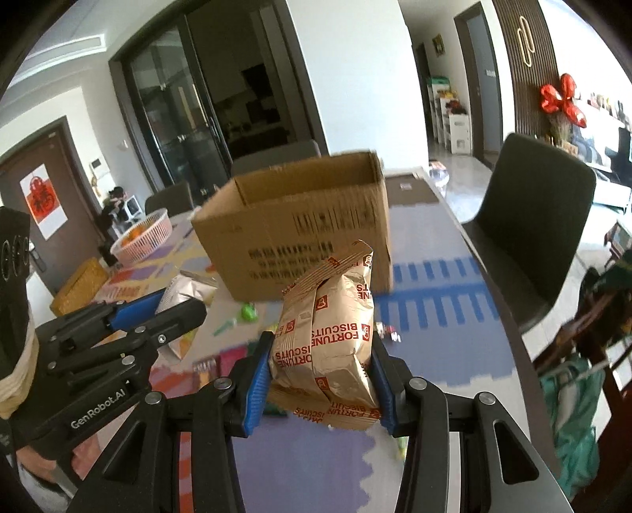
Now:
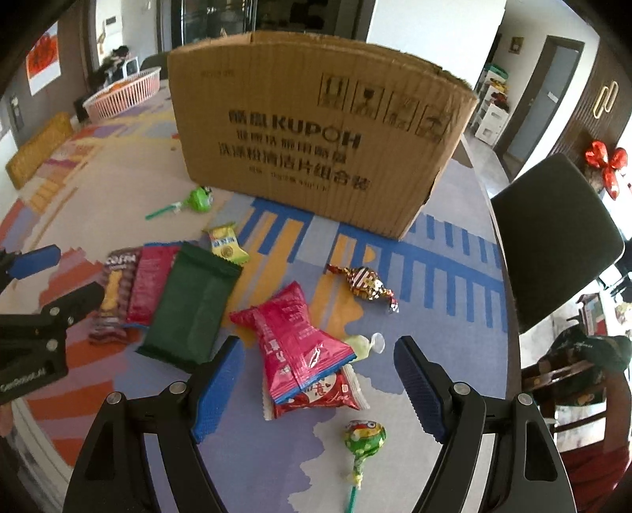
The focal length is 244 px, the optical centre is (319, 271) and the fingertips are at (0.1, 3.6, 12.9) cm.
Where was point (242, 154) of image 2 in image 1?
[266, 276]
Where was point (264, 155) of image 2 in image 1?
[281, 273]
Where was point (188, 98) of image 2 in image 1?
[216, 249]
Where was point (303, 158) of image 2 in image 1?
[305, 267]
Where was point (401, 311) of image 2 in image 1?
[404, 339]
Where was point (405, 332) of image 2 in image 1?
[406, 352]
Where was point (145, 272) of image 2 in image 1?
[227, 367]
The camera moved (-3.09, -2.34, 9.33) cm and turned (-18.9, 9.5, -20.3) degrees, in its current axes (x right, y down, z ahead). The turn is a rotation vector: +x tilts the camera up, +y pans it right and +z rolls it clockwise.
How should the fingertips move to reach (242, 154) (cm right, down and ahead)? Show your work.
Match in image 1: (266, 276)
Lens distortion: too large to triangulate
Depth ≈ 18.2 cm
Right of the camera ≈ -6.6 cm
Down from the camera ≈ -10.0 cm
Offset = (right, down, depth) − fingertips = (-6.6, -10.0, 18.2) − (0.1, 3.6, 12.9) = (-6.7, -13.6, 5.3) cm
Would closing now pinch that exact spot? no
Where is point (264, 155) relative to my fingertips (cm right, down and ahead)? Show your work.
Match in image 1: (281, 273)
Lens distortion: too large to triangulate
Depth ≈ 17.8 cm
Right of the camera ≈ -4.4 cm
Down from the camera ≈ -9.4 cm
Offset = (right, down, depth) − fingertips = (-4.4, -9.4, 17.8) − (0.1, 3.6, 12.9) = (-4.5, -13.0, 4.9) cm
Would closing now pinch that exact spot? no
